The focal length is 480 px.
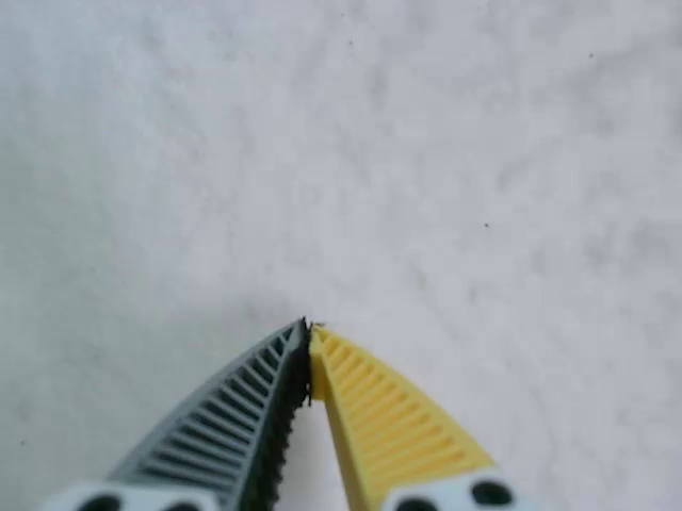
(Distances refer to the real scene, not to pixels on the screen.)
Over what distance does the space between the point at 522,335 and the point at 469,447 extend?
0.200ft

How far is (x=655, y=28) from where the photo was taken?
0.490 ft

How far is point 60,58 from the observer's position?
16.2 cm

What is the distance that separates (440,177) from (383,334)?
0.05 meters

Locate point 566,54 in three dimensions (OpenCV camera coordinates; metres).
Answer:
(0.070, -0.063, 0.150)

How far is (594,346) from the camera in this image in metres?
0.14

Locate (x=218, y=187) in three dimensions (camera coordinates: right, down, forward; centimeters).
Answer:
(-3.8, -2.2, 15.1)

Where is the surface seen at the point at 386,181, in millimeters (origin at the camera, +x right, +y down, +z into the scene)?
(14, -23, 148)

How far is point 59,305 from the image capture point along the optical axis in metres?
0.15

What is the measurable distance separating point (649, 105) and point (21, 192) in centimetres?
19.8

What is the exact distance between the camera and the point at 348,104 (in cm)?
15.2

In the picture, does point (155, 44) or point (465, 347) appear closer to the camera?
point (465, 347)

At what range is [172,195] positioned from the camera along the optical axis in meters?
0.15

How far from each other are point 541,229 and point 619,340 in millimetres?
38

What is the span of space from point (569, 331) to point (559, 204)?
0.04 meters

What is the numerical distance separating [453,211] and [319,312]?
5.1 centimetres

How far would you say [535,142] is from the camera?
147mm

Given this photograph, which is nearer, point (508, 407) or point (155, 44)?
point (508, 407)

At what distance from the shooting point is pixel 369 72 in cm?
15.4

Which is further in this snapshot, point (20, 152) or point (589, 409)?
point (20, 152)

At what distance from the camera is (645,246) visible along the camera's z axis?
140mm
